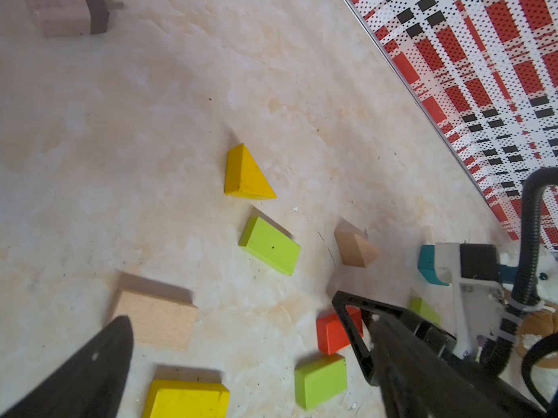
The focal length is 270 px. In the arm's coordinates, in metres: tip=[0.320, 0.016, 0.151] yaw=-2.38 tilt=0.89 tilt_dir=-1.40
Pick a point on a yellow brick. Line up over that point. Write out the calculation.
Yellow brick: at (177, 399)
Going straight down, the gripper lands at: (149, 286)
Offset right in the picture ≈ 0.021 m
Offset up in the picture ≈ -0.072 m
Picture right, in the arm's axes = (cos(yaw), sin(yaw)) = (cos(-2.38), sin(-2.38)) = (-0.724, -0.690)
Picture up, in the arm's axes = (-sin(yaw), cos(yaw)) = (0.690, -0.724)
Move = offset right * picture right + offset up * picture up = 0.021 * (-0.724, -0.690) + (-0.072) * (0.690, -0.724) = (-0.065, 0.038) m
Target = tip + move = (0.320, 0.016) + (-0.065, 0.038) = (0.255, 0.054) m
Length of the move = sqrt((-0.065)^2 + 0.038^2) = 0.075 m
Already lined up (within 0.02 m)? 0.075 >= 0.02, so no
